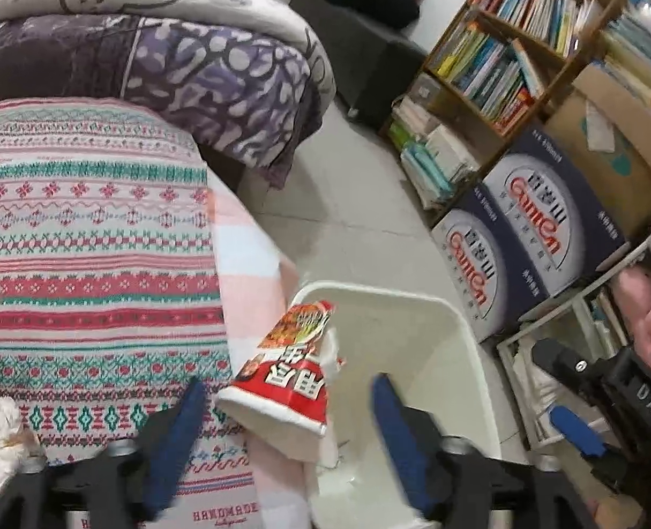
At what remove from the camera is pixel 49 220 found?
0.657 feet

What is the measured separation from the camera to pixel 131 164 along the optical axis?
271 millimetres

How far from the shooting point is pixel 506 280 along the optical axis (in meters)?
0.726

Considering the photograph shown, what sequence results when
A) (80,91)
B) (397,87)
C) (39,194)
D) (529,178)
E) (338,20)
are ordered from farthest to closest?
(338,20) > (397,87) > (529,178) > (80,91) > (39,194)

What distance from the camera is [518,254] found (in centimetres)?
70.1

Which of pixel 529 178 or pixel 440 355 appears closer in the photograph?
pixel 440 355

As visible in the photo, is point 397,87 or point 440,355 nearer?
point 440,355

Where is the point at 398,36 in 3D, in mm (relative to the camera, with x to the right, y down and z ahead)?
(328, -951, 1112)

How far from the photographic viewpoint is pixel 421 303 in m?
0.349

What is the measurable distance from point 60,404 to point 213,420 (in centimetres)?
10.3

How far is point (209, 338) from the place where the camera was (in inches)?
8.49

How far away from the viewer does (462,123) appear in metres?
1.071

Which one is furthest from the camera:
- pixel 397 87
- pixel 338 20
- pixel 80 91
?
pixel 338 20

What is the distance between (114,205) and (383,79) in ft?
3.590

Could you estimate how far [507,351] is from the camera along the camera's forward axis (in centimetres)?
73.6

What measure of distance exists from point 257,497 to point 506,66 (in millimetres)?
1127

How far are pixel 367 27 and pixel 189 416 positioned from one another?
135.0 centimetres

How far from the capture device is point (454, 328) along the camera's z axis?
0.363 meters

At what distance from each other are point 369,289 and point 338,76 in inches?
48.75

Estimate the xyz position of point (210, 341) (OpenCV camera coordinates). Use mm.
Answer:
(-79, 53, 215)

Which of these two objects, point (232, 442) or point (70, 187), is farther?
point (70, 187)

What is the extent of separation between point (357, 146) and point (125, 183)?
0.966 meters

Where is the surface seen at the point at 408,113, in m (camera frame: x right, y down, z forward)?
(0.301, -0.540, 1.066)
